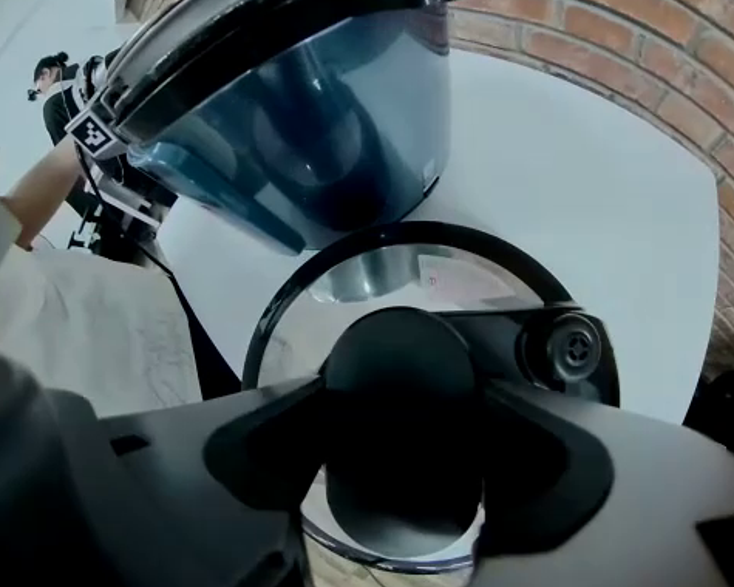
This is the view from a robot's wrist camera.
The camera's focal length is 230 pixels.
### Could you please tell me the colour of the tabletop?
White

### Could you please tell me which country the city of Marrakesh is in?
Marrakesh is in Morocco.

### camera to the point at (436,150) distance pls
Roughly 17.3 cm.

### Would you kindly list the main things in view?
Gripper, clear round black-rimmed object, translucent blue container, table, brick surface, person

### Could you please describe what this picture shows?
A dark gripper is in front of a clear round object with a black rim, with a translucent blue container above it, a white table behind, a brick surface at the upper right and a person in the background.

